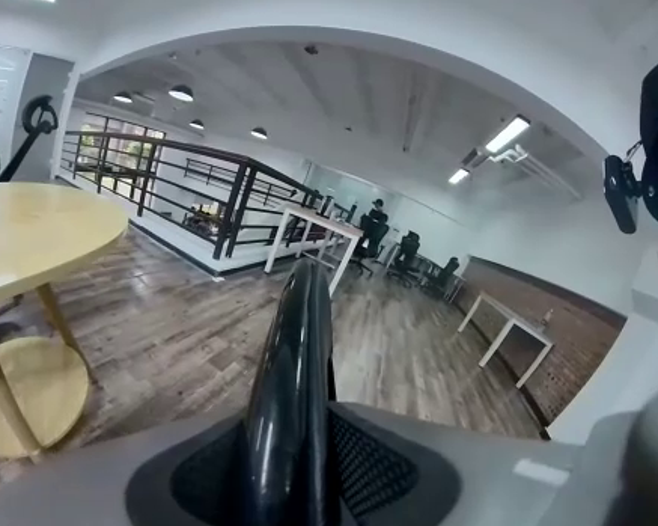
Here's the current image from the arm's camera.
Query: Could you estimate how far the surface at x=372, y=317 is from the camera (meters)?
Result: 2.450 meters
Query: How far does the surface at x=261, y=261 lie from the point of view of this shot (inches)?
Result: 94.3 inches
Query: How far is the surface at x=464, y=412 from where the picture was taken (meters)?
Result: 1.436 meters
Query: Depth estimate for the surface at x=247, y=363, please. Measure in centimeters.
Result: 103.5 centimeters
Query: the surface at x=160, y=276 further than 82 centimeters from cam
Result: yes
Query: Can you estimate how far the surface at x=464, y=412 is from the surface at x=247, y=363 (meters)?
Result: 1.660 meters
